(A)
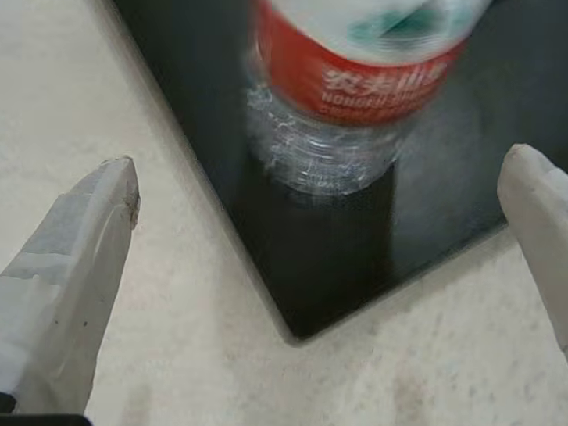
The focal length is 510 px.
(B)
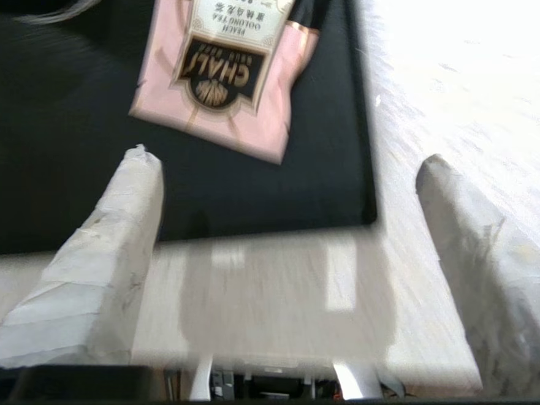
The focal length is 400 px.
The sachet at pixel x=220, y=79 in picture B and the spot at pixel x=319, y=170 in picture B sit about 7.0cm from each other.
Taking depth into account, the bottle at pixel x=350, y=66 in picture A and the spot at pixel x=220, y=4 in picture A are 14.6cm apart.
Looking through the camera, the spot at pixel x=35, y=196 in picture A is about 23.0cm away.
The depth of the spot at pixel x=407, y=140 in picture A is 23.0cm.
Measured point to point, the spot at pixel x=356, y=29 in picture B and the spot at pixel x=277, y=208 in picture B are 9.7cm apart.
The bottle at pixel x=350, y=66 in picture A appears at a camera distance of 13.9cm.
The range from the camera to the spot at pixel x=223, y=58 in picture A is 24.8cm.
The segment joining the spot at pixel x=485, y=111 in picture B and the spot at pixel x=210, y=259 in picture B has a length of 16.1cm.
